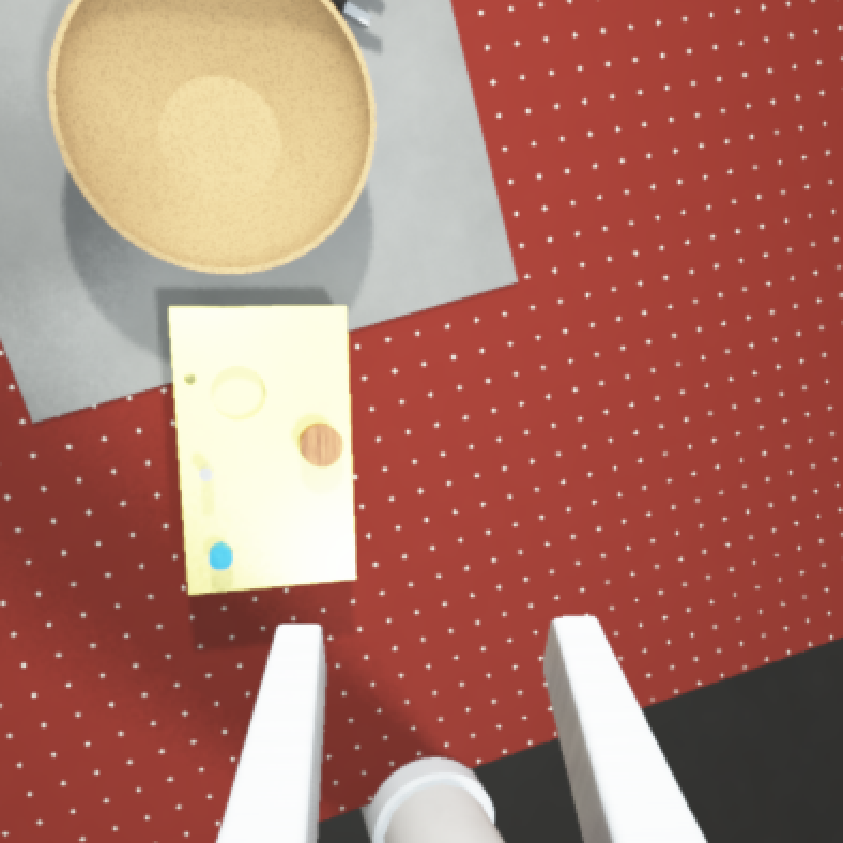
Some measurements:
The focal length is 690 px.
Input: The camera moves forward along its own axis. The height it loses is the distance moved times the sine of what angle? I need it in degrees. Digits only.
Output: 74
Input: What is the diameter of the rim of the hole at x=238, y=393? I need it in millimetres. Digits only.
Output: 32
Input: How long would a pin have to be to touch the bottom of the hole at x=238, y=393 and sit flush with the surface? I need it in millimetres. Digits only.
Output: 7
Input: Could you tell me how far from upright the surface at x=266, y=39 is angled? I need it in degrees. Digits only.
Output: 50
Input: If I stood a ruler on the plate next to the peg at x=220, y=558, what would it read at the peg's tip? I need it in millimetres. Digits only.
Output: 13
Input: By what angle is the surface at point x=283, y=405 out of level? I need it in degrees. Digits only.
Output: 0
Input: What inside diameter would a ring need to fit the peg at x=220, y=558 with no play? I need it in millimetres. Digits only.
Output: 14
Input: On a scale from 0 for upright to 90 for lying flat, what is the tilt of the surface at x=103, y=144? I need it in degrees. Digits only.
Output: 46
